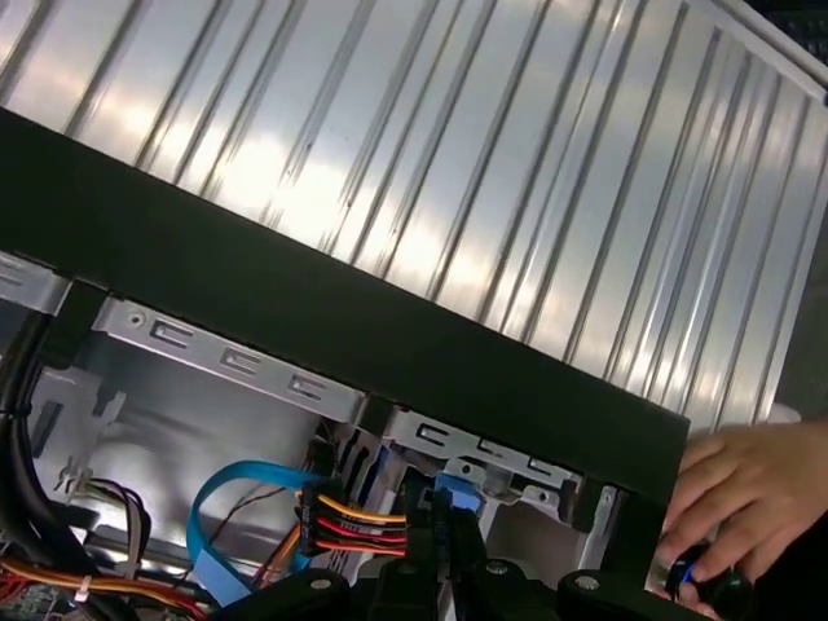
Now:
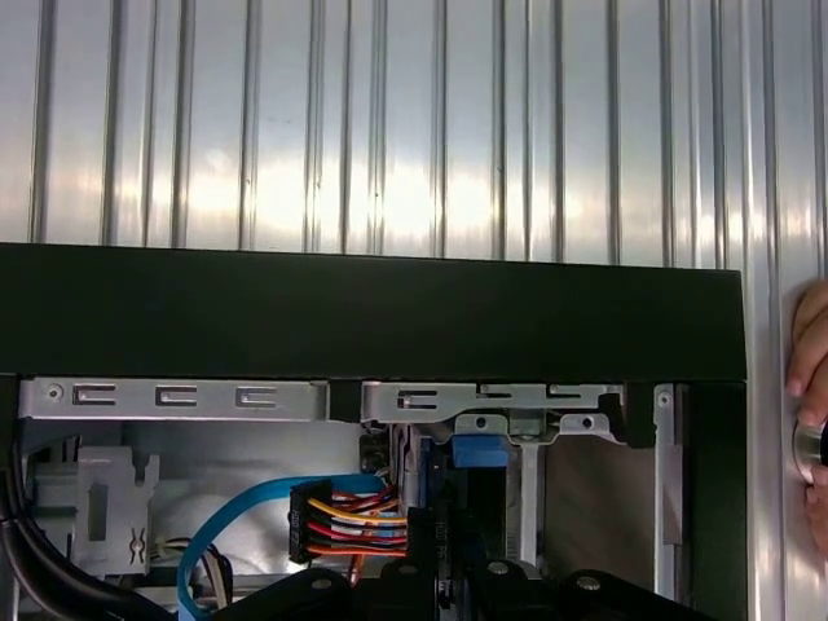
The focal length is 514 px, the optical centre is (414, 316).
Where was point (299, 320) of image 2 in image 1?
[368, 336]
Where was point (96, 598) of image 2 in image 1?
[38, 514]
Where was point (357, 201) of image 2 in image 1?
[378, 230]
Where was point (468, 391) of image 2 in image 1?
[472, 442]
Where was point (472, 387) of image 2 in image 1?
[476, 439]
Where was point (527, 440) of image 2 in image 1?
[491, 496]
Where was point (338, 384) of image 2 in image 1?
[374, 400]
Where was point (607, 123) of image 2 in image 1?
[598, 251]
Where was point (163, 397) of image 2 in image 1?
[229, 358]
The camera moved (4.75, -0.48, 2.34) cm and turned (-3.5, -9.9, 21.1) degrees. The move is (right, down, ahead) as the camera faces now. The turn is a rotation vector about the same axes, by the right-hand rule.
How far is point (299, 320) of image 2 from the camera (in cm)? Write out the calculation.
In image 1: (368, 336)
Lens distortion: small
Corrected for the turn = (368, 336) rotated by (3.5, 9.9, -21.1) degrees = (460, 304)
Shift in x = 460 - 299 = 161 px
Pixels from centre = 460 - 414 = 46 px
Depth = (focal length · move right - pixels from centre · move ahead) / shift = (514 · 4.75 - 46 · 2.34) / 161 = (2441.5 - 107.64) / 161 = 2333.86 / 161 = 14.5 cm
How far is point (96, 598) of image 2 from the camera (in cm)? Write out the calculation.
In image 1: (38, 514)
Lens distortion: small
Corrected for the turn = (38, 514) rotated by (3.5, 9.9, -21.1) degrees = (243, 556)
Shift in x = 243 - 96 = 147 px
Pixels from centre = 243 - 414 = -171 px
Depth = (focal length · move right - pixels from centre · move ahead) / shift = (514 · 4.75 - (-171) · 2.34) / 147 = (2441.5 - (-400.14)) / 147 = 2841.64 / 147 = 19.3 cm
